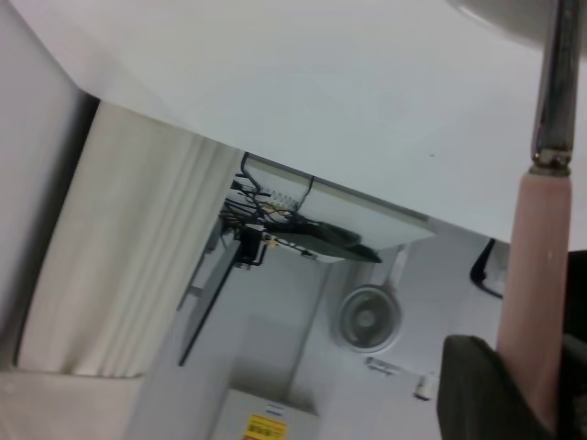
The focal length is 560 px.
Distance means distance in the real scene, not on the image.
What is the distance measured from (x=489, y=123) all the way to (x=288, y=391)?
2.171 m

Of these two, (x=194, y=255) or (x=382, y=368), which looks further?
(x=382, y=368)

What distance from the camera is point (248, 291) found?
2.355m

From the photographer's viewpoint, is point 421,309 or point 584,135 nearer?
point 584,135

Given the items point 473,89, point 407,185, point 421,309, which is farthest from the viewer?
point 421,309

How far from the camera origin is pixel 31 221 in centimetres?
62.2

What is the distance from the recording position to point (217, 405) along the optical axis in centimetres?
238.1

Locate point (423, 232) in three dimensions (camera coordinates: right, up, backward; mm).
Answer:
(254, -14, -1055)

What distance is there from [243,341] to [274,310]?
7.36 inches

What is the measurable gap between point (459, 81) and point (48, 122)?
1.388 ft

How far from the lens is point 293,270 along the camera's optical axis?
92.87 inches

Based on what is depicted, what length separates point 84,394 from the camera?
669mm

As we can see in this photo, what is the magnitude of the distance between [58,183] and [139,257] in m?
0.128

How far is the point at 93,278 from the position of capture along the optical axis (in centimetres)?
63.5

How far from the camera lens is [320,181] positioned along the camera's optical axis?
1.024 m

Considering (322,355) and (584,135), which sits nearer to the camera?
(584,135)

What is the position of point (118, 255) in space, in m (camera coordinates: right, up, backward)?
(-0.194, -0.035, -0.641)

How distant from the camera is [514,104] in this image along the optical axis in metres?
0.323

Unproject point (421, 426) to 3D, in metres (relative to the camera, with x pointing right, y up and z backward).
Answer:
(0.560, -0.852, -2.369)

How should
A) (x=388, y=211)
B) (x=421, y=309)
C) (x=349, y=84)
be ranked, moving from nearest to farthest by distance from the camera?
(x=349, y=84)
(x=388, y=211)
(x=421, y=309)

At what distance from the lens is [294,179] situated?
3.382 ft

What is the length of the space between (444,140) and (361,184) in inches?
7.22

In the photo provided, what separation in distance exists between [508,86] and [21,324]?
23.79 inches
